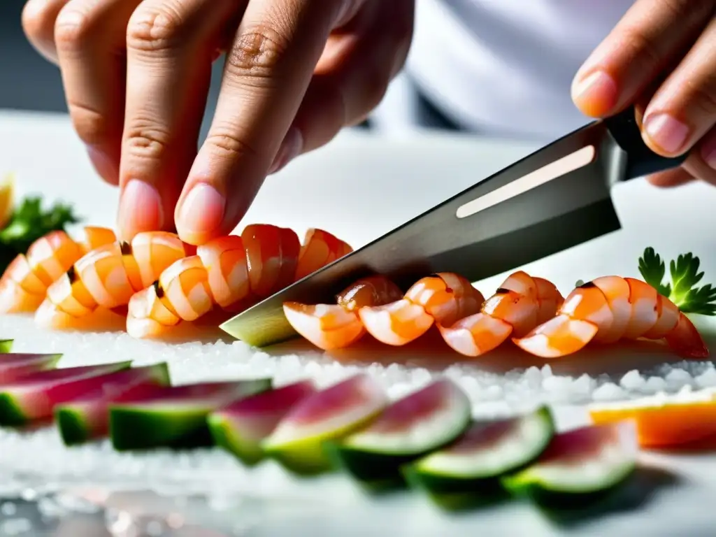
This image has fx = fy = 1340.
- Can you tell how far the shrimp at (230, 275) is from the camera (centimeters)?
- Approx. 38.9 cm.
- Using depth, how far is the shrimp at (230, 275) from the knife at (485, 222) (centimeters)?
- Approx. 7.6 cm.
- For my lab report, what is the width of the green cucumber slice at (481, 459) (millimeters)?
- Approx. 17 mm.
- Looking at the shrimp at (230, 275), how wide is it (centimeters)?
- Approx. 2.2 cm.
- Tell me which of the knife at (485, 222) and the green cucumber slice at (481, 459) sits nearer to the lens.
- The green cucumber slice.
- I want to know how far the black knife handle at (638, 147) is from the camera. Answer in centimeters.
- Approx. 38.7 cm.
